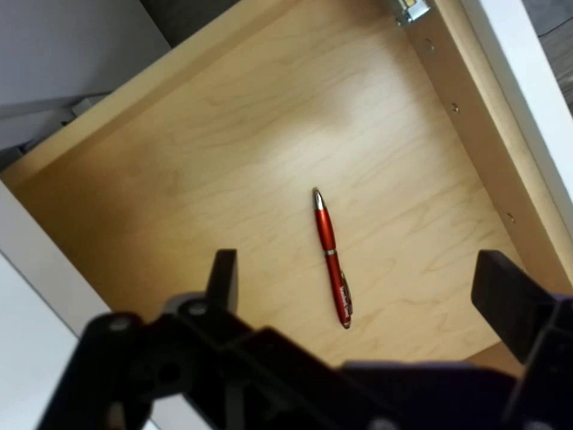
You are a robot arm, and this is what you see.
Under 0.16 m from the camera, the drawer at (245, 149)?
no
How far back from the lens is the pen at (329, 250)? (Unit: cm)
38.4 cm
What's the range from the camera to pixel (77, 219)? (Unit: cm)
37.4 cm
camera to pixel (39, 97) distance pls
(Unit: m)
0.314 m
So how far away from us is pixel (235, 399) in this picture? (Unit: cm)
9.6 cm
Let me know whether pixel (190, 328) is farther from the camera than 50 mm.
yes
